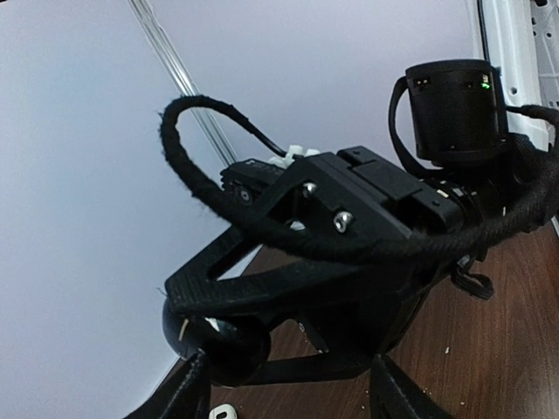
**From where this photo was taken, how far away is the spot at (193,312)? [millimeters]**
86

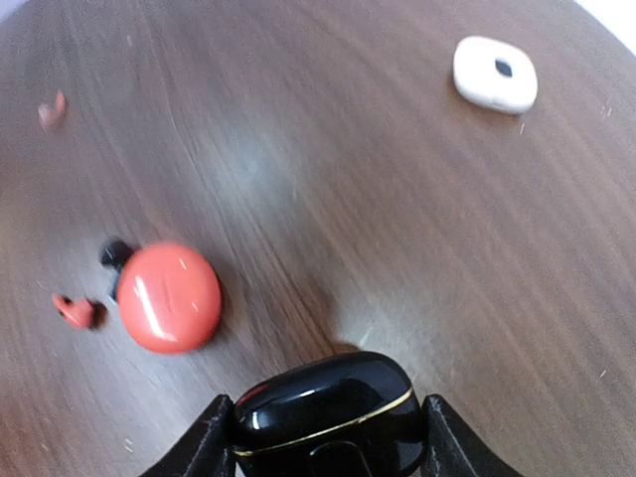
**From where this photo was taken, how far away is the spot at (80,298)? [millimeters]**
149

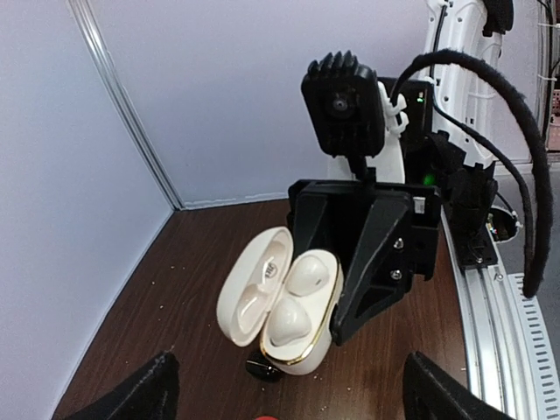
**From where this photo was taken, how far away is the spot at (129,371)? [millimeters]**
438

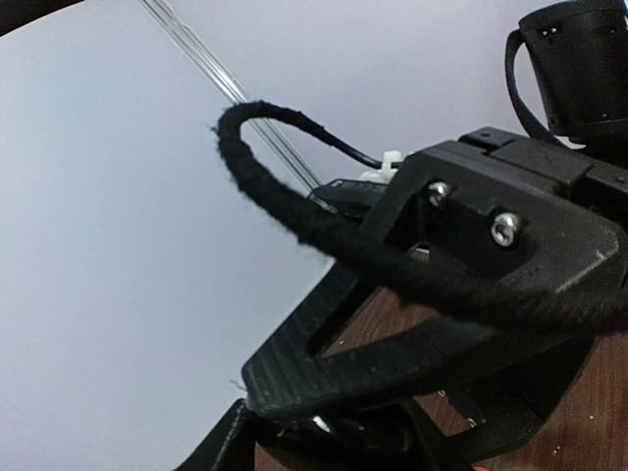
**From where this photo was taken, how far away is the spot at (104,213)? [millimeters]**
512

